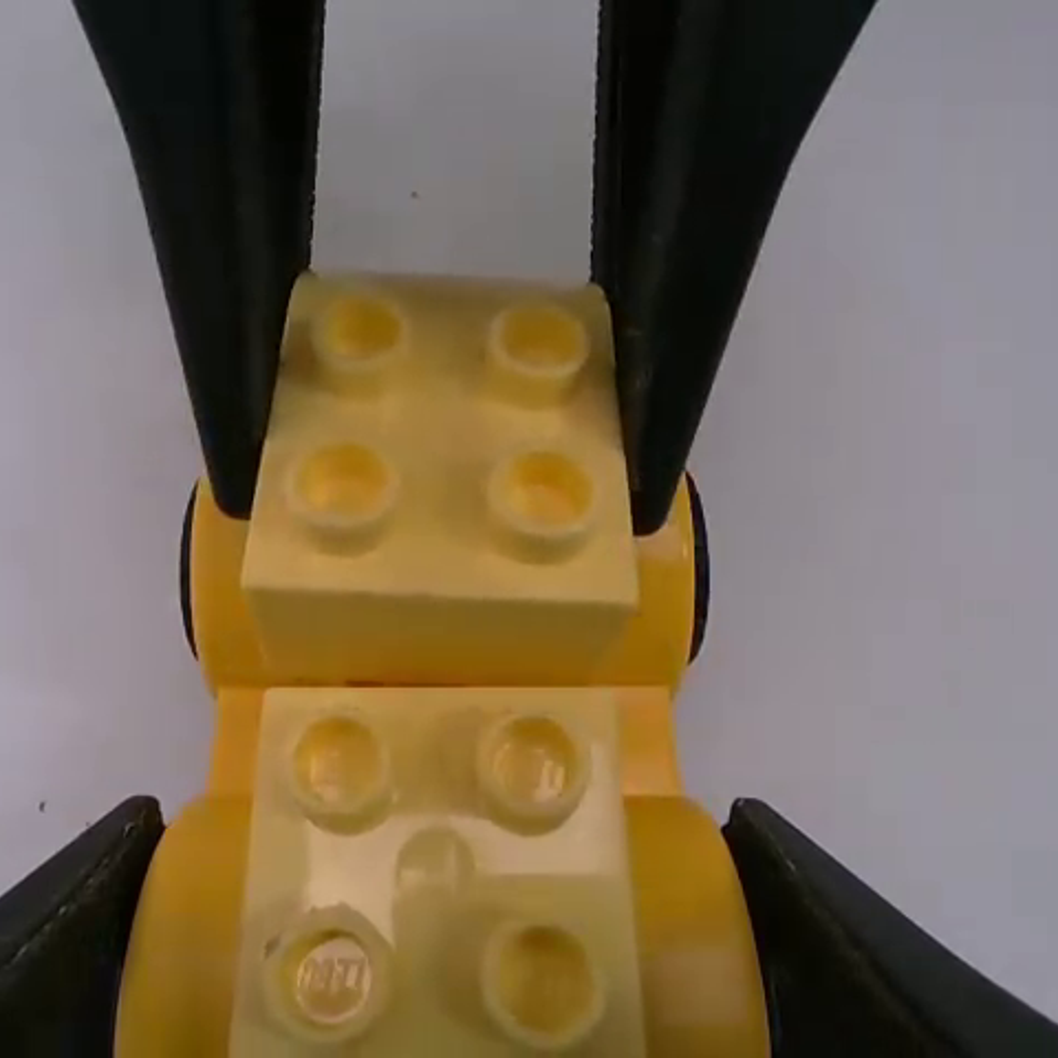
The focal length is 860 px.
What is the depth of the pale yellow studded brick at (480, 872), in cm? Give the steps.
Physical size ≈ 3.2 cm
Opposite edges: (245, 872), (631, 872)
Apparent size = 631 − 245 = 386 px
Depth = focal length × physical size ÷ apparent size = 860 × 3.2 ÷ 386 = 7.1 cm
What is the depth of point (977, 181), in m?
0.160
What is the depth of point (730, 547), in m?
0.126
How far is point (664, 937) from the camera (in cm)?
7.3
